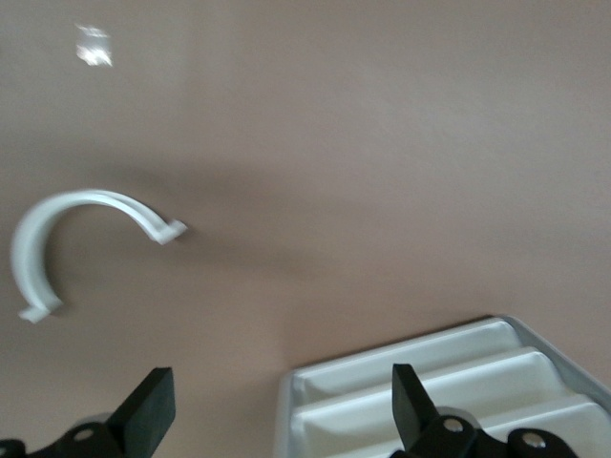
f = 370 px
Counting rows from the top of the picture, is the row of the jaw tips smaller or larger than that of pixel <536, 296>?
Larger
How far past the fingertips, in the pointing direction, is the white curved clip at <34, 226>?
222 mm
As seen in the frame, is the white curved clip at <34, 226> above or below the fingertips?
Above
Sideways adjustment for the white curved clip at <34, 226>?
Left: 275 mm
